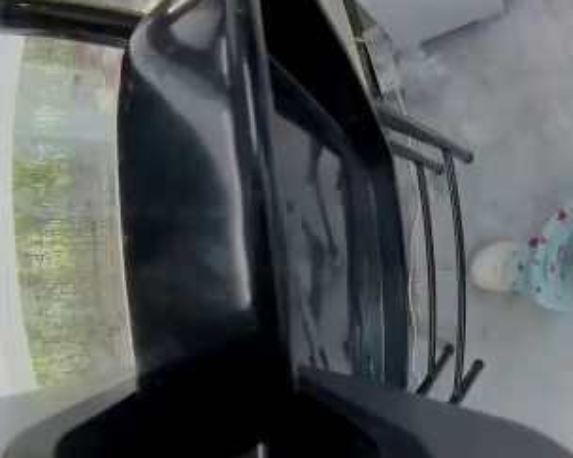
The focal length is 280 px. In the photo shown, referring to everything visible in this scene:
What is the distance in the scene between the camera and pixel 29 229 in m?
0.39

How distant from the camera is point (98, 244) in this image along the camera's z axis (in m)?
0.50

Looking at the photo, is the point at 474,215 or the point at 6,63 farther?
the point at 474,215

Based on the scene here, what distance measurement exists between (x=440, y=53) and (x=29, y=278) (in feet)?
3.21

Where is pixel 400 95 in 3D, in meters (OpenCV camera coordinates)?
(0.289, -0.324, 0.666)

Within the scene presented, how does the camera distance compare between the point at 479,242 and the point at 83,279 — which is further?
the point at 479,242

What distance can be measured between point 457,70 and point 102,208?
0.84m

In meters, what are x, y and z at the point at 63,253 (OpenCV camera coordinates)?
(-0.423, 0.048, 0.439)

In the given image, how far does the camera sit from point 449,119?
61.5cm

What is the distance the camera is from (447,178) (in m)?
0.63

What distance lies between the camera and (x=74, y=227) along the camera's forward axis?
18.30 inches

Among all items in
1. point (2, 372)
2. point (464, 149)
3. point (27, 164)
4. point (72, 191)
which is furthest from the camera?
point (464, 149)

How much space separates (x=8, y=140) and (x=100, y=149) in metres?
0.21

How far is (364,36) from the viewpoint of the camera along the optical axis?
67.5 cm

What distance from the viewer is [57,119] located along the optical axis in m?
0.45

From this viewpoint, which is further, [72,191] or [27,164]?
[72,191]

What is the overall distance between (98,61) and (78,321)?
609 millimetres

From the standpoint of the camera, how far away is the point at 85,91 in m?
0.51

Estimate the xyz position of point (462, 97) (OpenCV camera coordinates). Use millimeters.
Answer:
(407, -290, 587)

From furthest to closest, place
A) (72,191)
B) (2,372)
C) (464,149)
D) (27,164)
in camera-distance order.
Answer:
(464,149), (72,191), (27,164), (2,372)

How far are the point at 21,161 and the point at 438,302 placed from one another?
0.95 m

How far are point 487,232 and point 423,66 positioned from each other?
1.321 ft

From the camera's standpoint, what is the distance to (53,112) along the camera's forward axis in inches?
17.33
